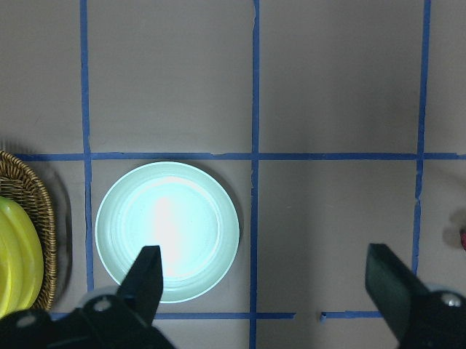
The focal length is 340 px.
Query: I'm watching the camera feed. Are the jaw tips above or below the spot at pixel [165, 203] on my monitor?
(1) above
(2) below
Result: 2
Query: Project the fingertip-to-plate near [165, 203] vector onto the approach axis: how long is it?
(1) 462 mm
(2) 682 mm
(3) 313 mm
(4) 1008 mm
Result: 3
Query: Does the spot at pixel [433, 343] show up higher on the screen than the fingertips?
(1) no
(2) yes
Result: 1
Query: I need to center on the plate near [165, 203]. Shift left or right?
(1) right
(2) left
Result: 2
